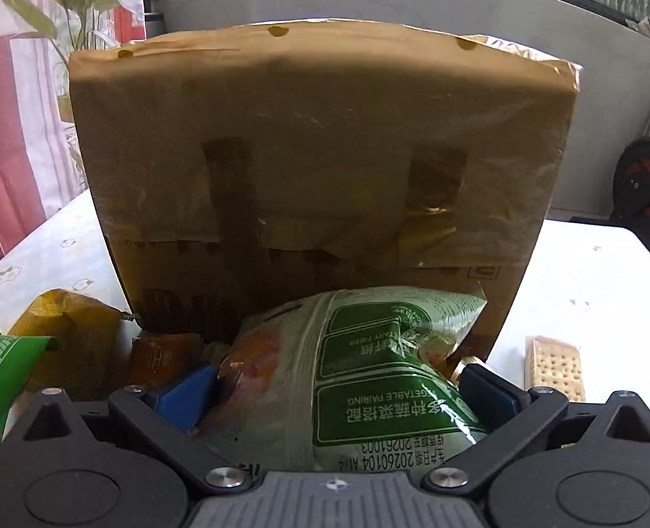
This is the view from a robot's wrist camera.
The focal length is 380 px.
<question>Give the depth of point column 41, row 228 relative to the camera.
A) 18.1 inches B) 36.9 inches</question>
<answer>A)</answer>
<question>What distance is point column 424, row 274 from the camera at?
A) 12.9 inches B) 8.9 inches</question>
<answer>B)</answer>
<question>Check whether point column 644, row 218 lies at a greater depth than point column 440, row 119.
A) Yes B) No</question>
<answer>A)</answer>
<question>If you stretched a string from point column 46, row 420 straight to point column 440, row 119, how long would it be?
A) 14.4 inches B) 2.0 inches C) 3.9 inches D) 7.5 inches</question>
<answer>D)</answer>
<question>How far does the camera sit from point column 311, row 59?
A) 12.9 inches B) 3.0 inches C) 6.2 inches D) 26.8 inches</question>
<answer>C)</answer>
<question>How do point column 46, row 420 and point column 196, row 245 compare, which is closer to the camera?
A) point column 46, row 420 B) point column 196, row 245</question>
<answer>A)</answer>
